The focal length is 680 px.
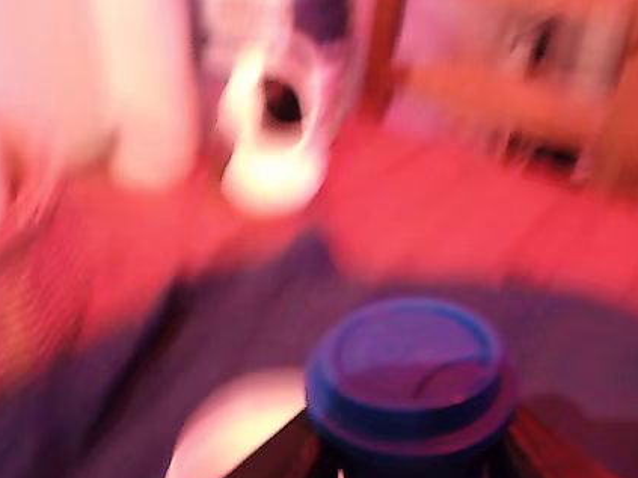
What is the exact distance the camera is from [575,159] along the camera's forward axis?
0.72 meters

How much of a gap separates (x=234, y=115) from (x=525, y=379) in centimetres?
30.4

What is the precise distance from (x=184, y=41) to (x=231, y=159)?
10.2 centimetres

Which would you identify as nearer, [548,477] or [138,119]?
[548,477]

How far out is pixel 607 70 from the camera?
0.68 meters

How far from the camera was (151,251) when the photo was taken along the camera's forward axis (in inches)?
21.06

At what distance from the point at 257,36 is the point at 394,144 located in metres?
0.19

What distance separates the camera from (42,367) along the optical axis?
1.223 ft

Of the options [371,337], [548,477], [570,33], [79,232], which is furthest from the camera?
[570,33]

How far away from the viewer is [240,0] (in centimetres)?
57.0

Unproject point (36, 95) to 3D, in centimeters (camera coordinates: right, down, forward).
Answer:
(-22.0, -11.2, 56.3)

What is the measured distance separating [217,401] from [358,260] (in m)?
0.20

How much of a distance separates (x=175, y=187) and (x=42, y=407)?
0.30m

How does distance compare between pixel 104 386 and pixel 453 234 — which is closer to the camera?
pixel 104 386

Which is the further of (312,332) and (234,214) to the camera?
(234,214)

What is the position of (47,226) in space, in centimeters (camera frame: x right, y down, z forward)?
(-14.0, -0.6, 37.0)

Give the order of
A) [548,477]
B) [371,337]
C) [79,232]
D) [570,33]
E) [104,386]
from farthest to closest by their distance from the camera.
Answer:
[570,33]
[79,232]
[104,386]
[371,337]
[548,477]

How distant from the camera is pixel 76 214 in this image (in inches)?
22.75

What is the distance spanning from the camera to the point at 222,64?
0.60 metres

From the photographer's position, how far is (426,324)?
10.8 cm

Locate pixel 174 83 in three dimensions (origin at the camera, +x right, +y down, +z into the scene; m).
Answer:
(-0.119, -0.129, 0.586)

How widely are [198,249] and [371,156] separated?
221mm

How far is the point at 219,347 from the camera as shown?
1.313 ft
